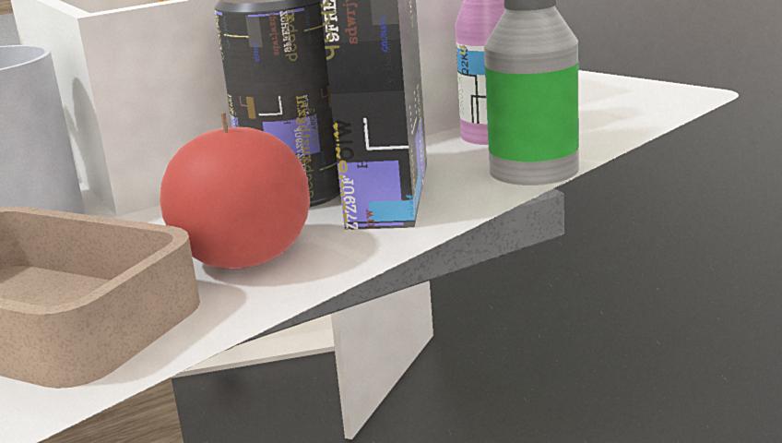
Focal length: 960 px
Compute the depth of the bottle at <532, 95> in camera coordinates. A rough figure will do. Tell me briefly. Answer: Depth: 22 inches.
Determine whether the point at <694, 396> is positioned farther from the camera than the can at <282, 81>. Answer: yes
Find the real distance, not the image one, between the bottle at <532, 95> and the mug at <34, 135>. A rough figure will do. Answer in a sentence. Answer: I get 11 inches.
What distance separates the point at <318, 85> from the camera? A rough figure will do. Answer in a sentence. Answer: I'd say 21 inches.
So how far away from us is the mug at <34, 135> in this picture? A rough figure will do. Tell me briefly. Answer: Looks like 21 inches.
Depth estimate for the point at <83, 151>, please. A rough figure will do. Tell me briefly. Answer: Approximately 24 inches.
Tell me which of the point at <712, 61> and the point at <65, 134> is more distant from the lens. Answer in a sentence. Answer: That's the point at <712, 61>.
